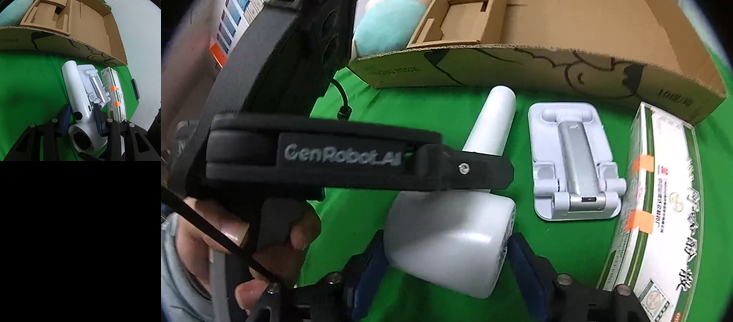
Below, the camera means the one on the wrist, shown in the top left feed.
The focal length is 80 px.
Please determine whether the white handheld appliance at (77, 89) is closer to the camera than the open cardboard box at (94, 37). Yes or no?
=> yes
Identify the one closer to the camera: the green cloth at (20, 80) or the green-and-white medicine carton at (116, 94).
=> green cloth
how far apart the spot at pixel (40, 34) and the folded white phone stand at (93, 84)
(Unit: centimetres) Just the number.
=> 14.1
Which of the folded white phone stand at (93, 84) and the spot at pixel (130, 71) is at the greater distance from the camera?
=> spot at pixel (130, 71)
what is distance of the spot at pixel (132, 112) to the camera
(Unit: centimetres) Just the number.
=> 32.5
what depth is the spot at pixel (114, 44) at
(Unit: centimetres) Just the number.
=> 29.8
